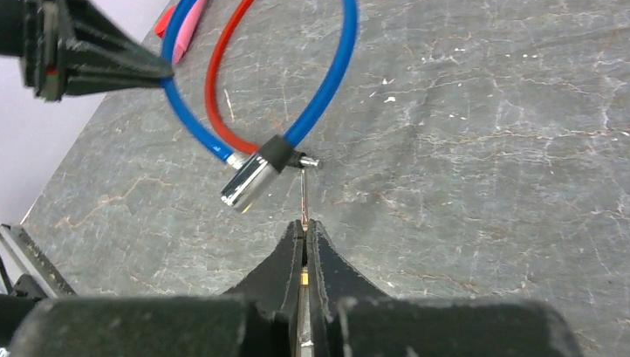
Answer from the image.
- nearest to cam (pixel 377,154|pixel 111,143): Pixel 377,154
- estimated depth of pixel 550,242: 9.8 inches
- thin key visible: Yes
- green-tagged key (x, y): Not found
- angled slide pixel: No angled slide in this image
